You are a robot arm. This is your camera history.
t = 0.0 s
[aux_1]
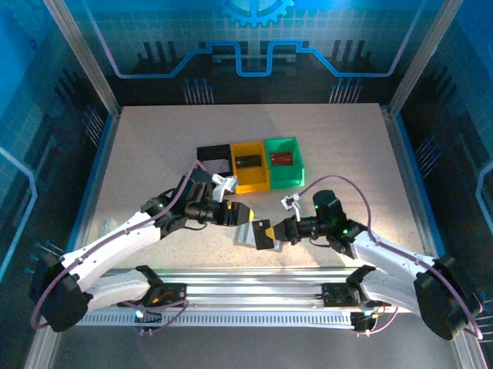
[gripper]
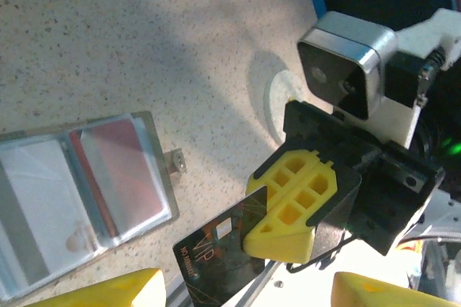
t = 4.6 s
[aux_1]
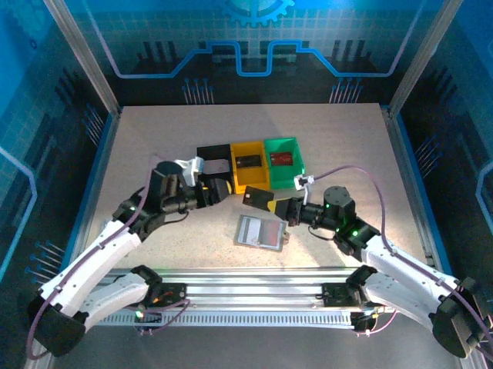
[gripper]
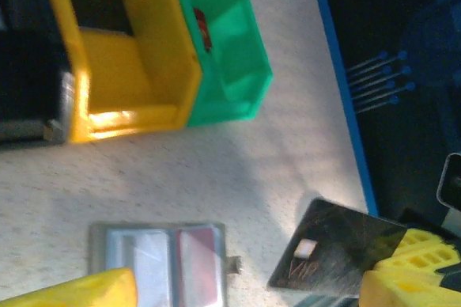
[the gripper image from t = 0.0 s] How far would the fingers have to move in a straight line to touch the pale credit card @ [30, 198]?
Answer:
7.0 inches
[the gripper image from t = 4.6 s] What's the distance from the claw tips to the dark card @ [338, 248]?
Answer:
3.5 inches
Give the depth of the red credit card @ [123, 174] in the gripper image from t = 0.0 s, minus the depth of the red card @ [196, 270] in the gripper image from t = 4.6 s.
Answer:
-3.4 inches
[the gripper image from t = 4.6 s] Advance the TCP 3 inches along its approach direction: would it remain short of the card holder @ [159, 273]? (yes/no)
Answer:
yes
